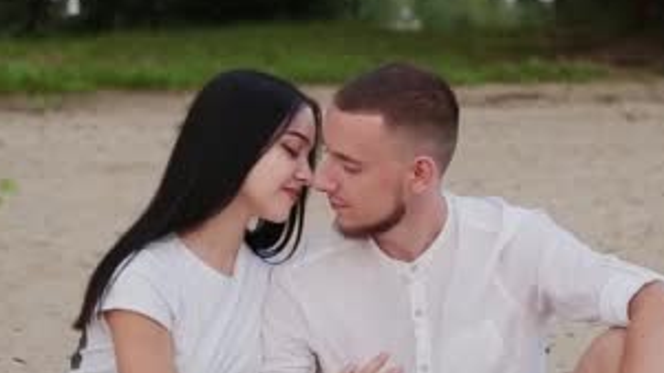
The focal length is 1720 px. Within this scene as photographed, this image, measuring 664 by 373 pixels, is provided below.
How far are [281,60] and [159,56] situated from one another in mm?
1195

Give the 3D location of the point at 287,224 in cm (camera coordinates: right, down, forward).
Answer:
(-9, 8, 346)

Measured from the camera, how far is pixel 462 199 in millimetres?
3396

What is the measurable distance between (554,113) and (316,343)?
6727mm

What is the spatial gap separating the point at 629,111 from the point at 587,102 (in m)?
0.61

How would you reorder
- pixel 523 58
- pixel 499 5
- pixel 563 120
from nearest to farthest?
pixel 563 120
pixel 523 58
pixel 499 5

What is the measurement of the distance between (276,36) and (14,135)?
628 centimetres

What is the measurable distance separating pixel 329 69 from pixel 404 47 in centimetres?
238

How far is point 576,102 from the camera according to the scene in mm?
10555

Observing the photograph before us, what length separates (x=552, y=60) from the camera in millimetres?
13144

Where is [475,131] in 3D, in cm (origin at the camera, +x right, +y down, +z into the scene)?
(76, -29, 903)

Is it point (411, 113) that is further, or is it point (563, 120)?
point (563, 120)

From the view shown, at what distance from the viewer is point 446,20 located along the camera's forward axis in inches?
740

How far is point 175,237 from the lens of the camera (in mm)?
3321

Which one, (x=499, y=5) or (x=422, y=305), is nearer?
(x=422, y=305)

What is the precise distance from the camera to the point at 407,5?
63.2 ft

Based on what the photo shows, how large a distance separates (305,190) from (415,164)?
0.93ft

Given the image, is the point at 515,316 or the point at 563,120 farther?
the point at 563,120

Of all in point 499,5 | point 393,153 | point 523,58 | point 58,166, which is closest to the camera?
point 393,153

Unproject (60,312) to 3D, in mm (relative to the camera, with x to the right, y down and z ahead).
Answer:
(-917, 425, 5846)

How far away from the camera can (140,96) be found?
428 inches

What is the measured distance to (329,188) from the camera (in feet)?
10.5

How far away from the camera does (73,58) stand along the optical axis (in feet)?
42.5
